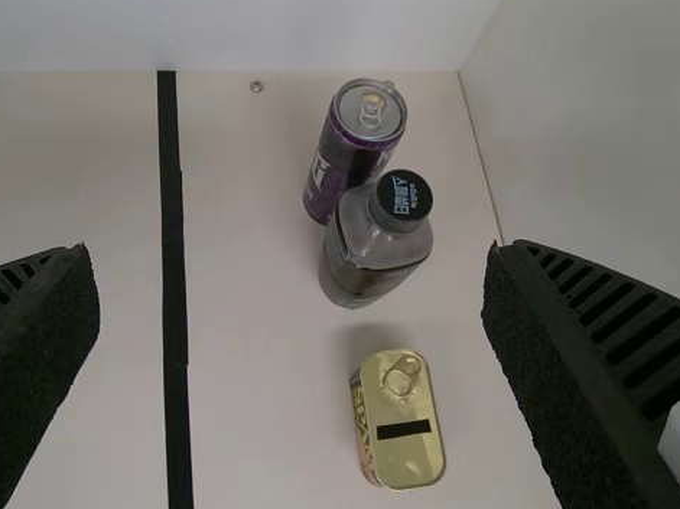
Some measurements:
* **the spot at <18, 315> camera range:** 0.08 m.
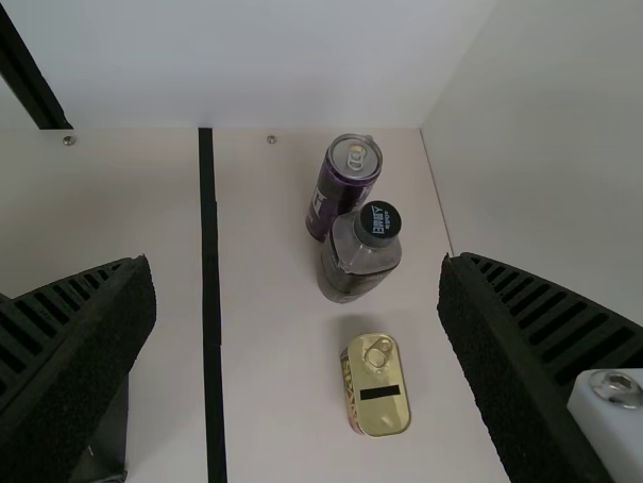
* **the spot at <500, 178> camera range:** 0.46 m.
